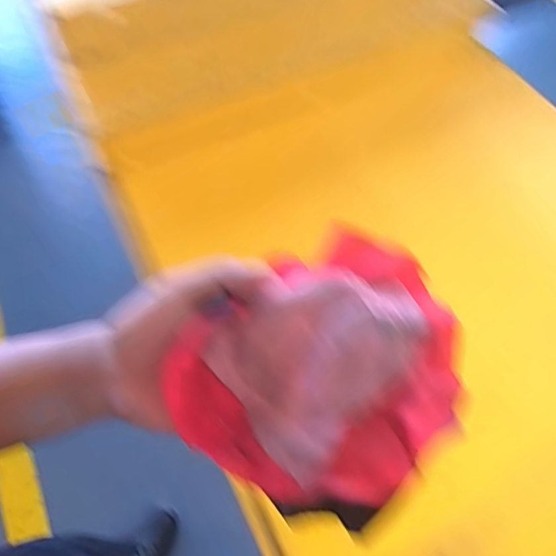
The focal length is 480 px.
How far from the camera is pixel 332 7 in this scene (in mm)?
494

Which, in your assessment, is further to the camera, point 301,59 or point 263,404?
point 301,59

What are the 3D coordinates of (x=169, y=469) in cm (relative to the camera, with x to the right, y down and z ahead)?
(-30.3, 53.4, 132.6)

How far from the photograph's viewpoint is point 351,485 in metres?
0.241

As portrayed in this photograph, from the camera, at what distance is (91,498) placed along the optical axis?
1.302 m

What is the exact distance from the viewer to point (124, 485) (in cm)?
131.2

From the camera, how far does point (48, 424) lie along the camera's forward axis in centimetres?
31.9

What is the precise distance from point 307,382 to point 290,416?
0.067 ft

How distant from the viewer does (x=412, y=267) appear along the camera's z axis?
29.2 centimetres

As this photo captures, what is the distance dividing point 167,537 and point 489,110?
127.8 centimetres

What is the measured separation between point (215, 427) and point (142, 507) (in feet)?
3.990

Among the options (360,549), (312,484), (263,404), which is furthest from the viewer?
(360,549)

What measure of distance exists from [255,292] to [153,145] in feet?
0.945

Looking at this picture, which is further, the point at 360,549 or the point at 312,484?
the point at 360,549

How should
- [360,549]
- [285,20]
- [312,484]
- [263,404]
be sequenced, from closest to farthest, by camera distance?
[312,484], [263,404], [360,549], [285,20]

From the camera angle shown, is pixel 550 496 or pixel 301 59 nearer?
pixel 550 496

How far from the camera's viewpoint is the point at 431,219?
57.9 centimetres

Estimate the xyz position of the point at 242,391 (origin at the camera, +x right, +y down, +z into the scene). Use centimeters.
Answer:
(-2.0, 6.5, 27.2)

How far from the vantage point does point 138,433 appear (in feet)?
4.362

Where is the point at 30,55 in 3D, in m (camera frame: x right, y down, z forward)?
(-1.230, -1.102, 2.361)

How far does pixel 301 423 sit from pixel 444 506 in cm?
16.6

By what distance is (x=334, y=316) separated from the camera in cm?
27.2

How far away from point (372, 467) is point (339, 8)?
0.457m
